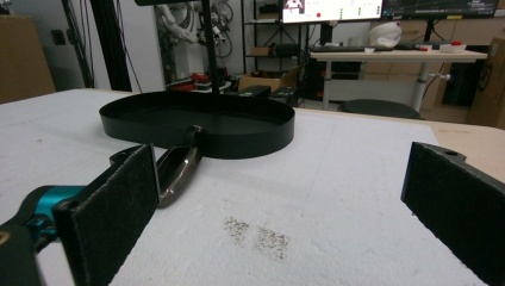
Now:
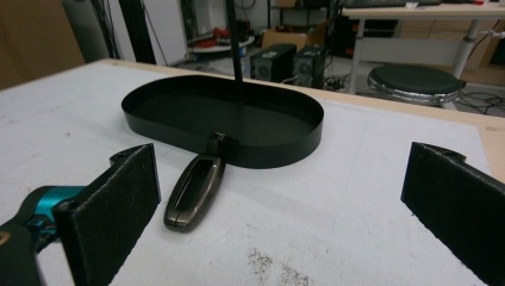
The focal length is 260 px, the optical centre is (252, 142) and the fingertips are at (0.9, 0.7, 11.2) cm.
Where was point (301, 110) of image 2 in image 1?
[274, 117]
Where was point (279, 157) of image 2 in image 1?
[253, 149]
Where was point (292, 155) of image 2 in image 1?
[266, 147]
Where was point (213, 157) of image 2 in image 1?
[190, 146]
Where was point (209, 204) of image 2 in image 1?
[185, 184]
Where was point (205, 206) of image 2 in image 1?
[181, 186]
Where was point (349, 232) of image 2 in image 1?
[322, 201]
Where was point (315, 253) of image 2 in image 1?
[290, 217]
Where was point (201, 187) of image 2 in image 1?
[176, 169]
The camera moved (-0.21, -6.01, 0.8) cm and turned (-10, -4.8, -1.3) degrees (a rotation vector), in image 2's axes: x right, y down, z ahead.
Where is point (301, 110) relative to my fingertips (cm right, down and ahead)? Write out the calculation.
Same point in image 1: (274, 117)
Lens distortion: small
With the camera's turn undone = (274, 117) rotated by (10, 4.8, 1.3) degrees = (298, 70)
Shift in y = 70 − 110 = -40 px
Pixels from centre = 70 − 142 = -72 px
Depth = (focal length × move down − pixels from centre × move ahead) / shift = (260 × (-6.01) − (-72) × 0.8) / (-40) = (-1562.6 − (-57.6)) / (-40) = -1505 / (-40) = 37.6 cm
Right of the camera ≈ 7.2 cm
Down from the camera ≈ -4.7 cm
From the fingertips = (right, down, depth) − fingertips = (7.2, -4.7, 37.6) − (0.9, 0.7, 11.2) = (6.3, -5.4, 26.4) cm
Between the fingers? no
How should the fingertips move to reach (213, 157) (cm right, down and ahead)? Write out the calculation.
Same point in image 1: (190, 146)
Lens distortion: small
With the camera's turn undone = (190, 146) rotated by (10, 4.8, 1.3) degrees = (212, 99)
Shift in y = 99 − 157 = -58 px
Pixels from centre = 99 − 142 = -43 px
Depth = (focal length × move down − pixels from centre × move ahead) / shift = (260 × (-6.01) − (-43) × 0.8) / (-58) = (-1562.6 − (-34.4)) / (-58) = -1528.2 / (-58) = 26.3 cm
Right of the camera = (x − centre x) × depth / focal length = (213 − 252) × 26.3 / 260 = -3.9 cm
Down from the camera = (y − centre y) × depth / focal length = (157 − 142) × 26.3 / 260 = 1.5 cm
From the fingertips = (right, down, depth) − fingertips = (-3.9, 1.5, 26.3) − (0.9, 0.7, 11.2) = (-4.8, 0.8, 15.1) cm
Between the fingers? no
